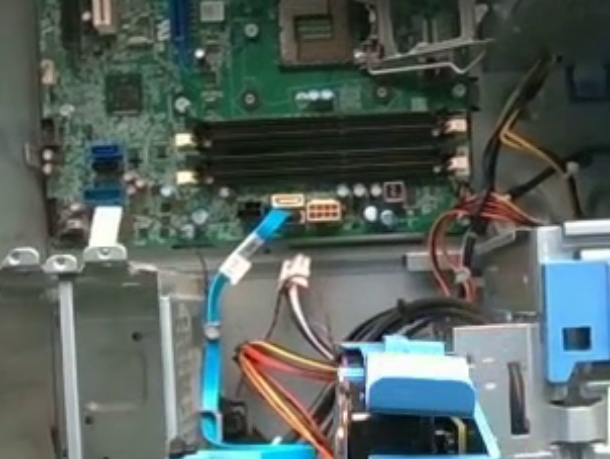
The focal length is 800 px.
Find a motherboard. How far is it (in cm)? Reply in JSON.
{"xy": [261, 13], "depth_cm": 45.2}
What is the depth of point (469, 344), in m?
0.309
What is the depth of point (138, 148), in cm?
45.4
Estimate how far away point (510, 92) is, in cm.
46.1
